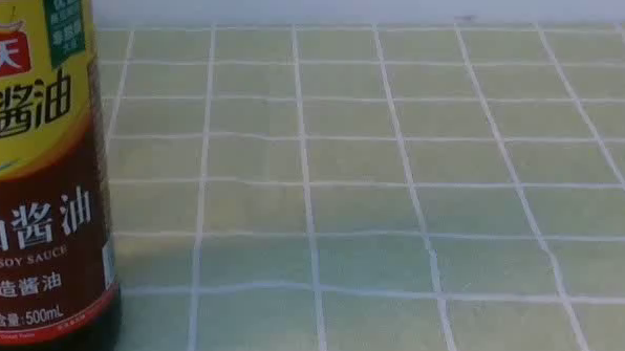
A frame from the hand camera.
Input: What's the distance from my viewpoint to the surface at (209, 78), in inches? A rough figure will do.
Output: About 20 in.
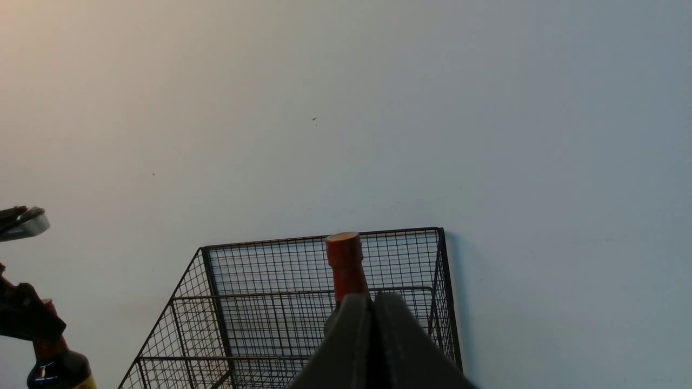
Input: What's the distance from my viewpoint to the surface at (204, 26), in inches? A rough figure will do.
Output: About 25 in.
